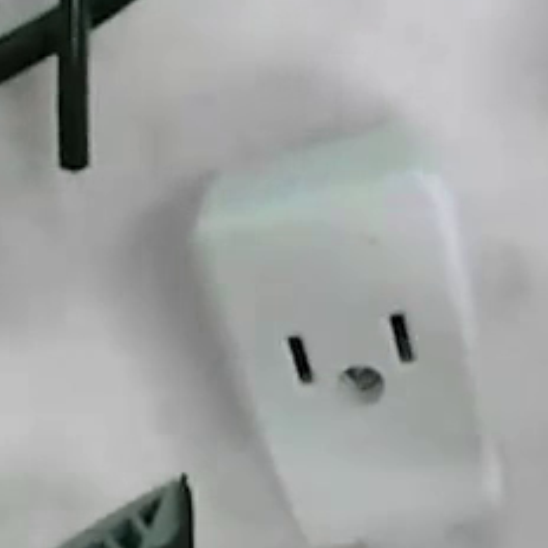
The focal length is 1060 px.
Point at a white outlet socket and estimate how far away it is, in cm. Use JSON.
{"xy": [331, 256], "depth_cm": 12.2}
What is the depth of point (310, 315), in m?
0.12
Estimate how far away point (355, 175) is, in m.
0.12
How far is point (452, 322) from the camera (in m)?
0.12
